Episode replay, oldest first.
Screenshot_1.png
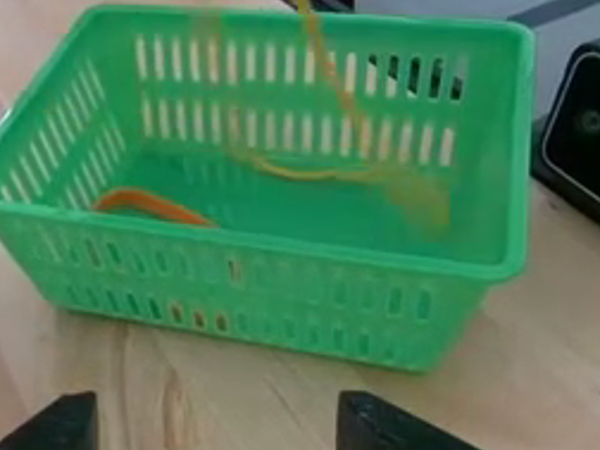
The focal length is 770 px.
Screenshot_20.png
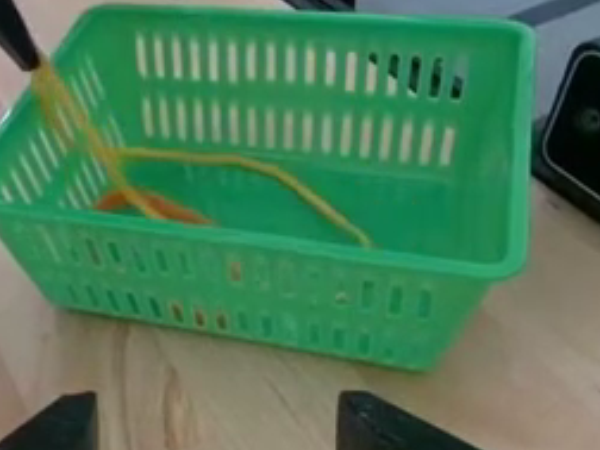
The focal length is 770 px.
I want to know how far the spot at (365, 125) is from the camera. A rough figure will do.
Approx. 291 mm

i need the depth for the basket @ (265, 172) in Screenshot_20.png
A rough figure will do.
Approx. 294 mm

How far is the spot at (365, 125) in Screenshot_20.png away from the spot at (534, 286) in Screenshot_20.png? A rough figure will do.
Approx. 81 mm

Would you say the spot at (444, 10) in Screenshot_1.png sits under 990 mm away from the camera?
No

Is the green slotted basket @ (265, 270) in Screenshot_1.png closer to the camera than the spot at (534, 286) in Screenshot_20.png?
Yes

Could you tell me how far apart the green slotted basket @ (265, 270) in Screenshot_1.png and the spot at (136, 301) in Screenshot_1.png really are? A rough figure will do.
Approx. 51 mm

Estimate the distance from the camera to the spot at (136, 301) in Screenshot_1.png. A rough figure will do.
Approx. 232 mm

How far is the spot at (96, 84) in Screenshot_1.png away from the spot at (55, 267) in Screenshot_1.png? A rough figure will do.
Approx. 88 mm

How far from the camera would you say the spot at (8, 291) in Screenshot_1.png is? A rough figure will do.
Approx. 258 mm

